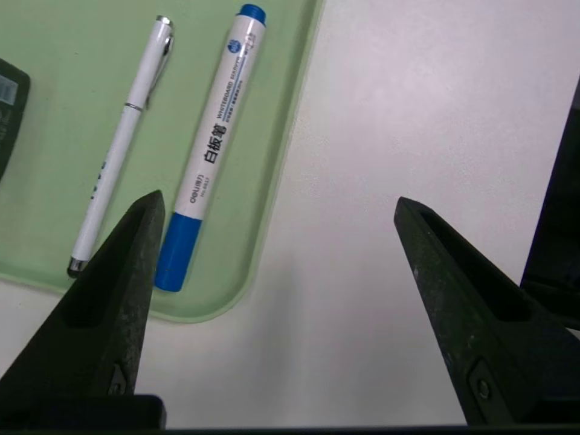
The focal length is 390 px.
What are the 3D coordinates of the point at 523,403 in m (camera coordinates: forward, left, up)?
(0.072, -0.041, -0.033)

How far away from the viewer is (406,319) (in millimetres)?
212

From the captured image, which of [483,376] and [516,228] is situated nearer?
[483,376]

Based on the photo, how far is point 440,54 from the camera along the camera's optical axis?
20.8 cm

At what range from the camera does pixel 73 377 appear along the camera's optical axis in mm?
62

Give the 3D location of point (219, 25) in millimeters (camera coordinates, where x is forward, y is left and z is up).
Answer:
(195, 36, 98)

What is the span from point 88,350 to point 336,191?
156mm

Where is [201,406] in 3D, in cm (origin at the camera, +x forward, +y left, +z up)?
(20.3, 4.8, -10.1)

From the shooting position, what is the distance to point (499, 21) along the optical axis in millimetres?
210

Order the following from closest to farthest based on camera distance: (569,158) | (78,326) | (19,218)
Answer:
(78,326) → (19,218) → (569,158)

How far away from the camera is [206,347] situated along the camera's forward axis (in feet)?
0.664

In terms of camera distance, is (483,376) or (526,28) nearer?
(483,376)

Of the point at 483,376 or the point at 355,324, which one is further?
the point at 355,324

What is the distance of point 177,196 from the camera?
19.6 centimetres

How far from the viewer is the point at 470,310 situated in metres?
0.089

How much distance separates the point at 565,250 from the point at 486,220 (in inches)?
6.97

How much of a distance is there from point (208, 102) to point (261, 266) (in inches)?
3.41

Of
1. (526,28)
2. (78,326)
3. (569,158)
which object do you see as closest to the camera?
(78,326)

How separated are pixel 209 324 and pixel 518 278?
166 millimetres

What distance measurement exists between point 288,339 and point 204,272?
0.186 ft

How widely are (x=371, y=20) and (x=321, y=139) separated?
0.215 feet

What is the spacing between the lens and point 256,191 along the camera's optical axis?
20.0 centimetres

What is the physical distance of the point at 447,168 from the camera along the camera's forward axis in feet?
0.693
